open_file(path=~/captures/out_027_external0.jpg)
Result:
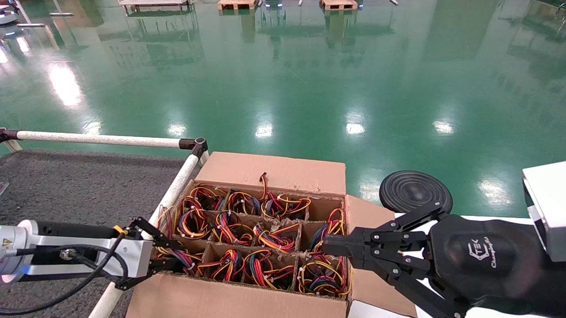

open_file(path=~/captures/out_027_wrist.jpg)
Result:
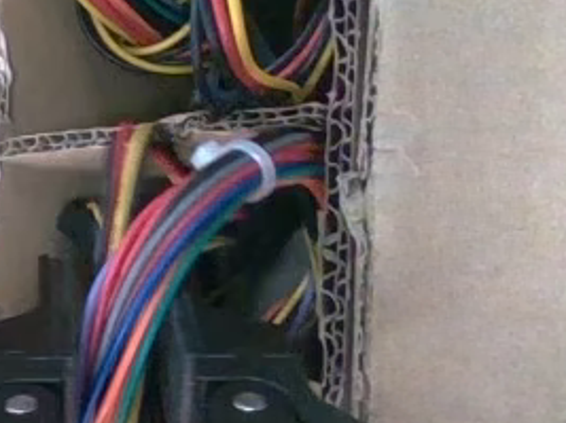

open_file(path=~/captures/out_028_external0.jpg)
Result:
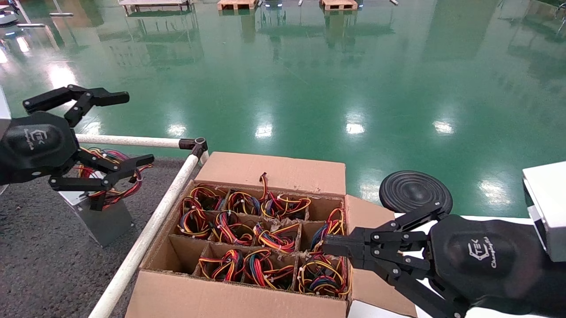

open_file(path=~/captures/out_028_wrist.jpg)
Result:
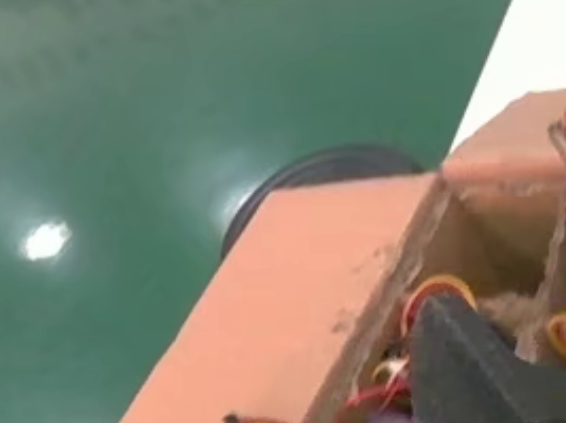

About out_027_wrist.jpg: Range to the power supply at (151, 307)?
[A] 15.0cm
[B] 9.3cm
A
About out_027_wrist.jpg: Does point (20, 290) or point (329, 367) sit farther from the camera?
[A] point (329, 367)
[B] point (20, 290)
B
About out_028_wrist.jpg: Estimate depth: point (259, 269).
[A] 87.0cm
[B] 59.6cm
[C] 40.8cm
B
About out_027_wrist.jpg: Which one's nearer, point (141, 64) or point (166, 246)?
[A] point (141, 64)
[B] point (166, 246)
B
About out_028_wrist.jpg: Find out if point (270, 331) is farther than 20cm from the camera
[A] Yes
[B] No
A
